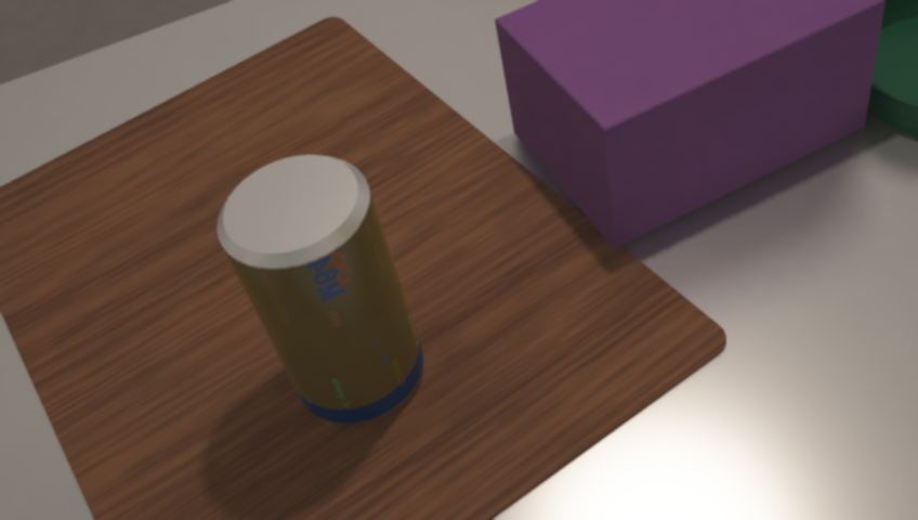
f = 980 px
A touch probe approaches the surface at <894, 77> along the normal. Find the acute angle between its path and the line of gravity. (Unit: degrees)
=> 0 deg
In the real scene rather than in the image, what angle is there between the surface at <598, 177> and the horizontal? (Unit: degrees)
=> 90 deg
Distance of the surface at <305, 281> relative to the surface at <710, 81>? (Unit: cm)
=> 22.0 centimetres
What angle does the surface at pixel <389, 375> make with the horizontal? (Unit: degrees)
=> 90 deg
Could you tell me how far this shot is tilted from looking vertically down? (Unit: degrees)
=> 44 deg
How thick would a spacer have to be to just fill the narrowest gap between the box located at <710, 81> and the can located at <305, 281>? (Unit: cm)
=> 11.6 centimetres
